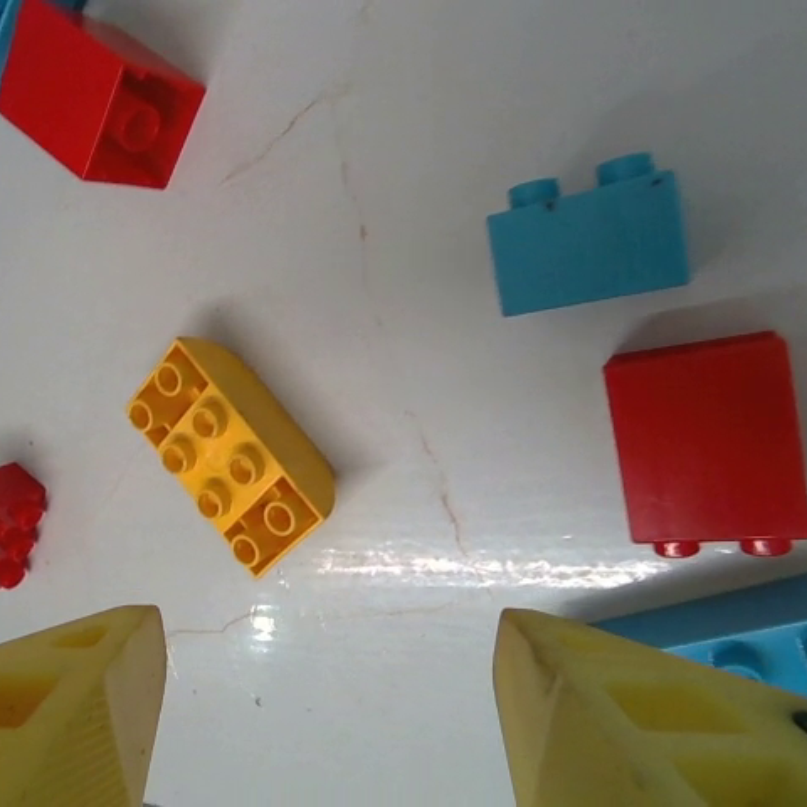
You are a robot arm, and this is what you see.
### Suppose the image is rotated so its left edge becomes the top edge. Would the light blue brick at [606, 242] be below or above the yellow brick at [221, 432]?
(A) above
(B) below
B

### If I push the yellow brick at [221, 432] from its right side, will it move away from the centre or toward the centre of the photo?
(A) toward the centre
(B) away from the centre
B

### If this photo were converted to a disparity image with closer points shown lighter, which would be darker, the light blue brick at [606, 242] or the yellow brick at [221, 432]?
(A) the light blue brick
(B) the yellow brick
B

